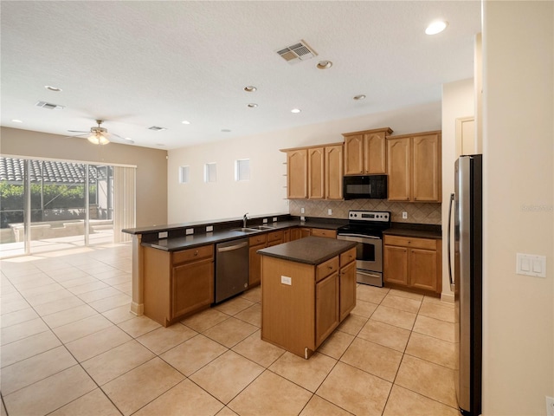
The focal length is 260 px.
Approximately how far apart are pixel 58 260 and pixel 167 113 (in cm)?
425

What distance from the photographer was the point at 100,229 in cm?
739

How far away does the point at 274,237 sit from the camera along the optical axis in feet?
14.5

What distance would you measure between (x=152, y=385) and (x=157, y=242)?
1.59 meters

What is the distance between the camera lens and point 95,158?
6.97 metres

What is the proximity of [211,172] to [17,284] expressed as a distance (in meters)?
4.67

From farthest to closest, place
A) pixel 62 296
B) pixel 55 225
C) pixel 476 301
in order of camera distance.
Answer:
pixel 55 225 → pixel 62 296 → pixel 476 301

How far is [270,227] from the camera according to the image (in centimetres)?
471

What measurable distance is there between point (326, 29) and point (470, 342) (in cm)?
272

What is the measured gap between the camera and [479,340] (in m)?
1.65

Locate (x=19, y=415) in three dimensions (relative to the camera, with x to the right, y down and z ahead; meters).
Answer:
(-1.75, 1.41, 1.74)

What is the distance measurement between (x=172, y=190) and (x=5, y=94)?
492cm

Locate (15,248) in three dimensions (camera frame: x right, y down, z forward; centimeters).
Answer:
(-617, 95, 603)

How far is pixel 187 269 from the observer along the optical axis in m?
3.04

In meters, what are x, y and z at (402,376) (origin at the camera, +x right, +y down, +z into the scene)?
(1.04, 1.39, 2.12)

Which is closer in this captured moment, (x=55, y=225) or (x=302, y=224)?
(x=302, y=224)

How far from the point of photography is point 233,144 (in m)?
6.90

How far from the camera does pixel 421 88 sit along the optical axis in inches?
145

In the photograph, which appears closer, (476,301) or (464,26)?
(476,301)

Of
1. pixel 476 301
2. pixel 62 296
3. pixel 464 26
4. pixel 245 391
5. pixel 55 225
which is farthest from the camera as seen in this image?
pixel 55 225

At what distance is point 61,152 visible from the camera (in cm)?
638

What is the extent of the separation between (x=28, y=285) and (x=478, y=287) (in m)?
6.03
